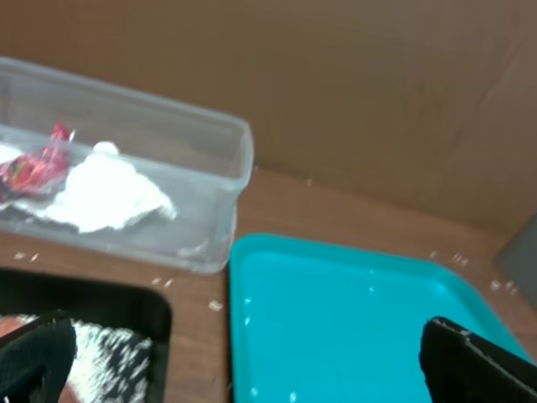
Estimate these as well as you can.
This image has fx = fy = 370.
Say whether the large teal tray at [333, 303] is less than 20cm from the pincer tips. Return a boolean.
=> False
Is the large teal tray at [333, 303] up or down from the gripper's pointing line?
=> Down
